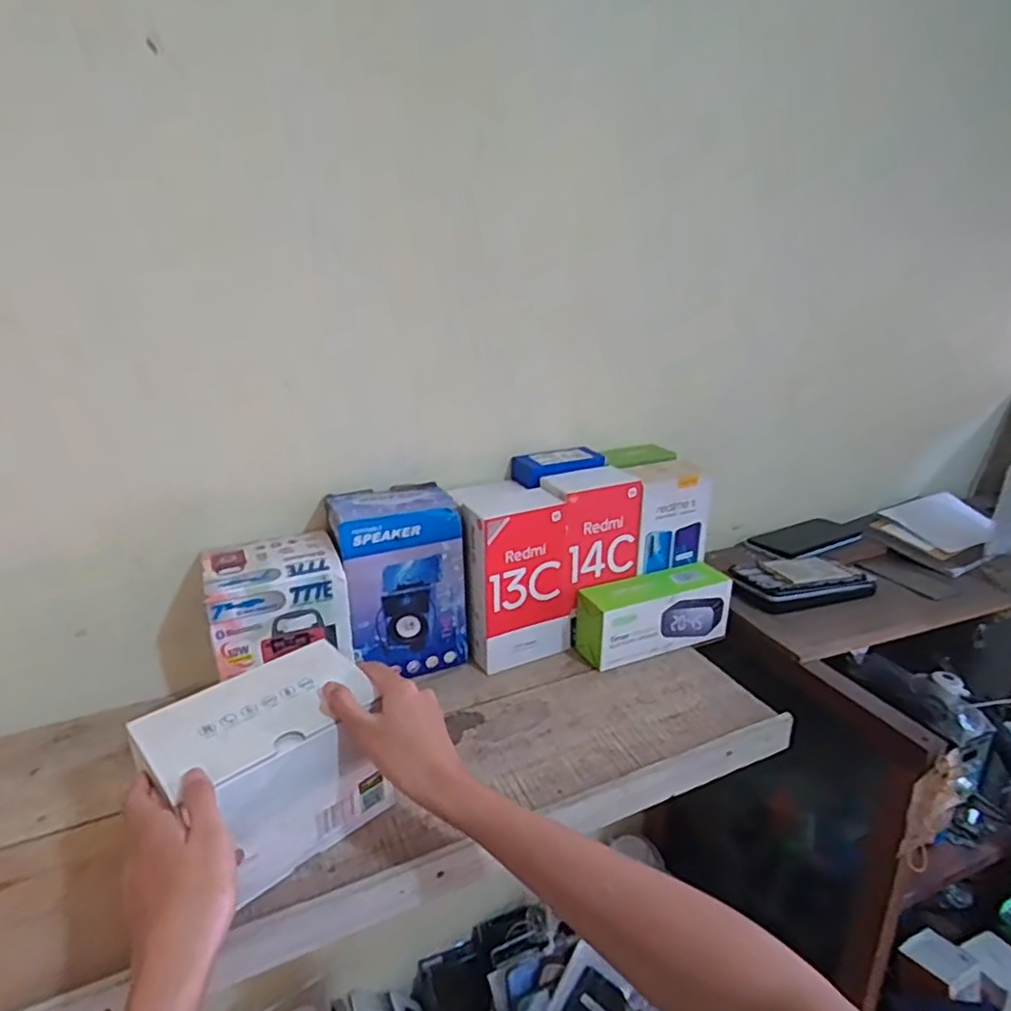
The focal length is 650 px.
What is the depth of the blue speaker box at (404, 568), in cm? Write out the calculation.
Endpoints: (405, 486), (405, 677)
Actual span ≈ 20.1 cm
Span in pixels = 677 - 486 = 191 px
Distance = focal length * actual span / span in pixels = 650 * 20.1 / 191 = 68.4 cm
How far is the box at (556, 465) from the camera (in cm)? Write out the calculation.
Endpoints: (508, 474), (605, 459)
Actual span ≈ 11.3 cm
Span in pixels = sqrt((605 - 508)^2 + (474 - 459)^2) = 98 px
Distance = focal length * actual span / span in pixels = 650 * 11.3 / 98 = 74.9 cm
